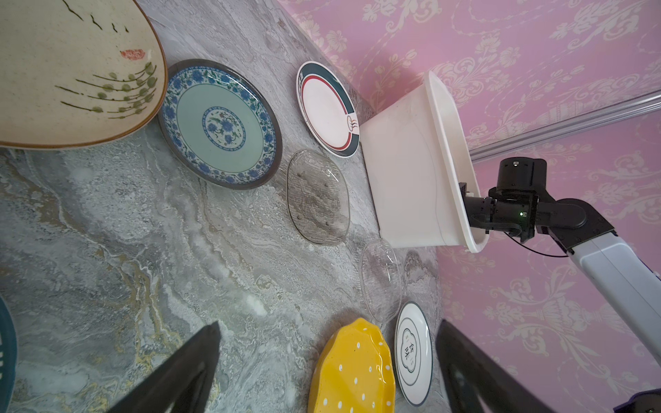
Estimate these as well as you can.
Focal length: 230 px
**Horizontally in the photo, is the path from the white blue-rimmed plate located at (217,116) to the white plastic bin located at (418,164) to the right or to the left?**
right

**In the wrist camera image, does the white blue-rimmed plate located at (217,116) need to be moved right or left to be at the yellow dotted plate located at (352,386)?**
right

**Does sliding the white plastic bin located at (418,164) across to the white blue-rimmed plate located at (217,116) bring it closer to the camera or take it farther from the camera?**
closer

